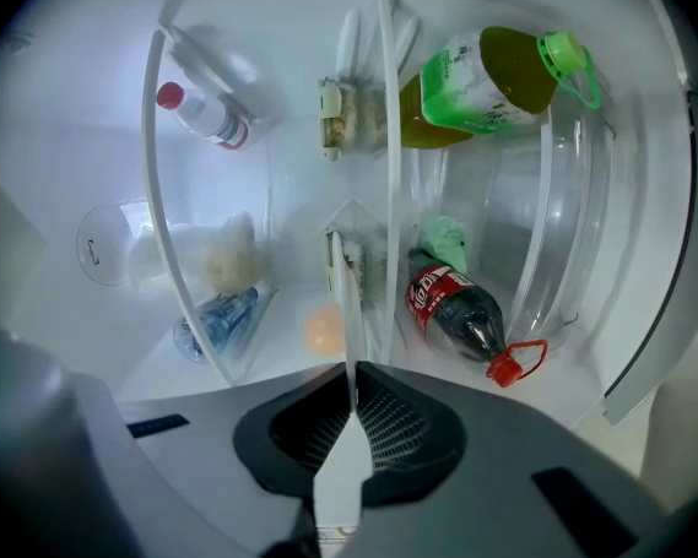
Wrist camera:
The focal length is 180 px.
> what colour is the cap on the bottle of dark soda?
red
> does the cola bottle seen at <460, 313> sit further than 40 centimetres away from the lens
no
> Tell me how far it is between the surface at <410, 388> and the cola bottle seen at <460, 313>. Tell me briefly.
The surface at <410, 388> and the cola bottle seen at <460, 313> are 16.1 centimetres apart.
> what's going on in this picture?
a gripper is reaching into what looks like a white fridge with several drink bottles and a few bagged items on its shelves.
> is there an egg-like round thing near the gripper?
yes, there is
